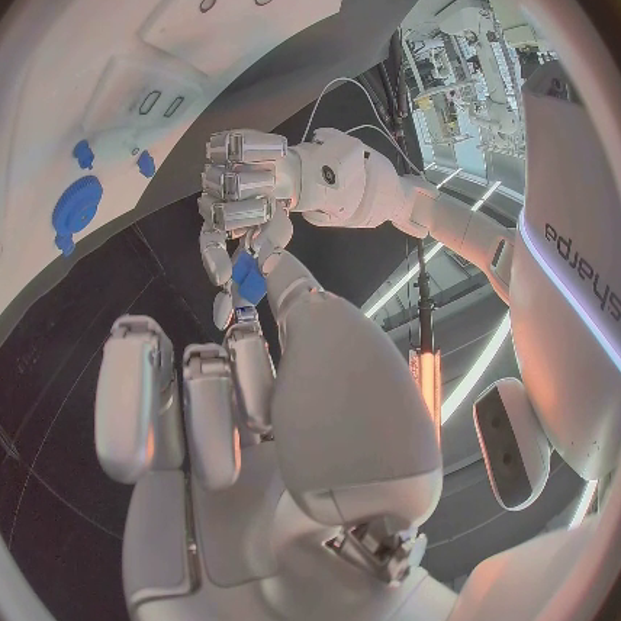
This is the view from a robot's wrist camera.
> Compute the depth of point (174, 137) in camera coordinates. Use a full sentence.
The camera sees point (174, 137) at a depth of 186 millimeters.
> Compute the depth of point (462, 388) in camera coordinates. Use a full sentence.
The camera sees point (462, 388) at a depth of 1255 millimeters.
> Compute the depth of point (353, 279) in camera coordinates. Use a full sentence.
The camera sees point (353, 279) at a depth of 1274 millimeters.
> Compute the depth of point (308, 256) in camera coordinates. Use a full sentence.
The camera sees point (308, 256) at a depth of 1090 millimeters.
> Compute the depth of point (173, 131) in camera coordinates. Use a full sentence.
The camera sees point (173, 131) at a depth of 171 millimeters.
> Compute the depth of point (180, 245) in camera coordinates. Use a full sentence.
The camera sees point (180, 245) at a depth of 767 millimeters.
